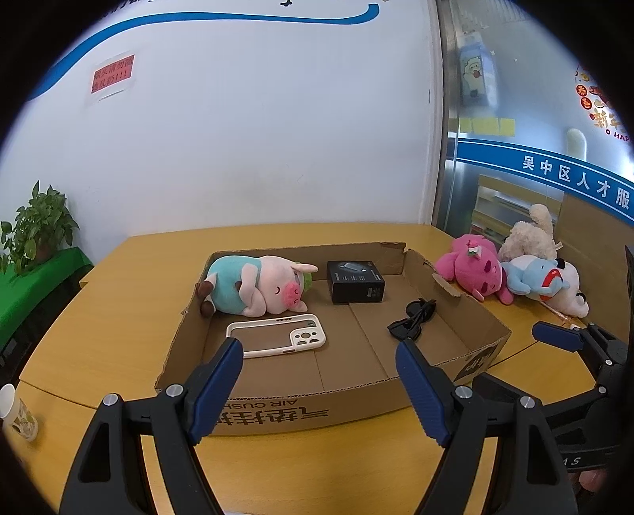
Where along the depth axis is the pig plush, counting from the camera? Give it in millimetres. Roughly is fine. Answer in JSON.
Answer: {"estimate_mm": 378}
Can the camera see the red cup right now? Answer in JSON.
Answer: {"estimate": false}
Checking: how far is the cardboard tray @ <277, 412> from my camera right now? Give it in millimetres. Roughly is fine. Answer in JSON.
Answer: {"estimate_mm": 202}
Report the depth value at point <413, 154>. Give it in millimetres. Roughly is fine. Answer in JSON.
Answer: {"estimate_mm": 902}
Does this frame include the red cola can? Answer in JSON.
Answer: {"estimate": false}
